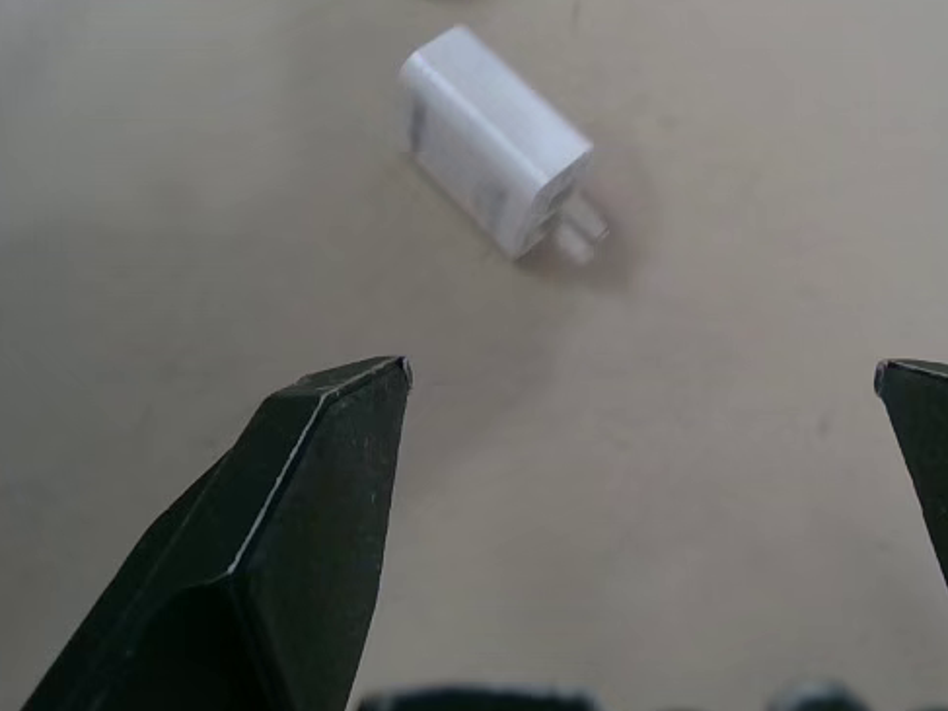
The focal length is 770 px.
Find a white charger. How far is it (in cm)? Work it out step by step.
Location: (491, 143)
Edge pixels: (410, 59), (594, 244)
Span in the image = √((594 − 410)² + (244 − 59)²) = 261 px
Physical span ≈ 6.8 cm
Distance from the camera = focal length × physical span ÷ span in the image = 770 × 6.8 ÷ 261 = 20.1 cm
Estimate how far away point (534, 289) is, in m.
0.202
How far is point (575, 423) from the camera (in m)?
0.186
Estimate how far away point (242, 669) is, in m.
0.059
